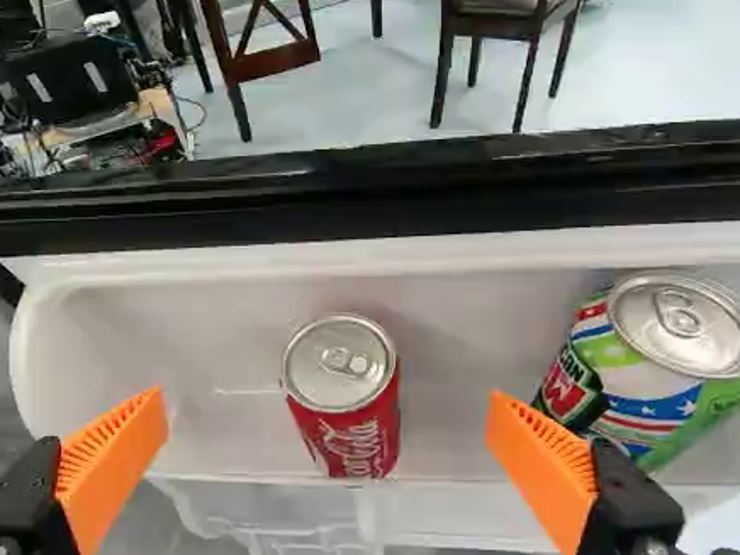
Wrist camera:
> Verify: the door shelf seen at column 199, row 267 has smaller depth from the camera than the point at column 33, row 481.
No
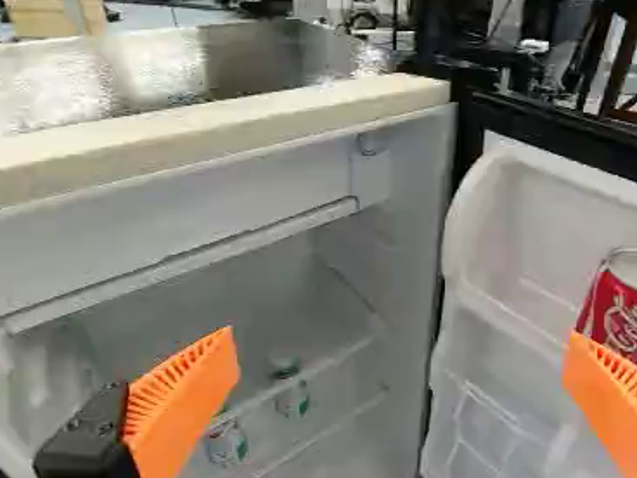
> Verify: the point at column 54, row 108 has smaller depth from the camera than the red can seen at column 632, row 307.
No
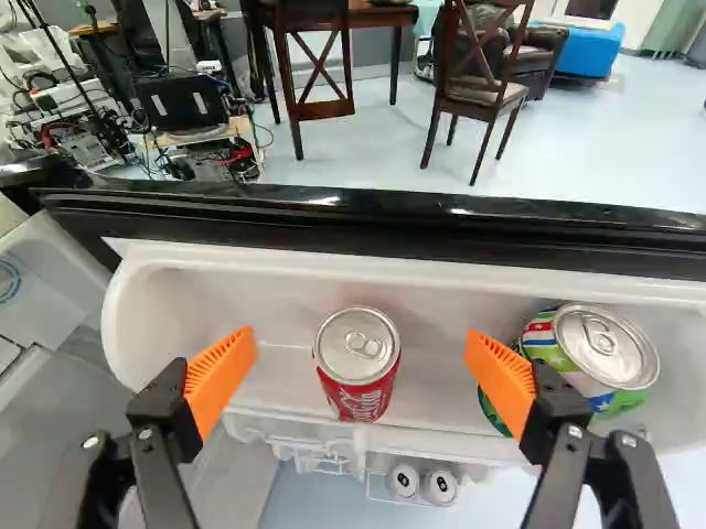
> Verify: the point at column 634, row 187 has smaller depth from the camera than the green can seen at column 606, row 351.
No
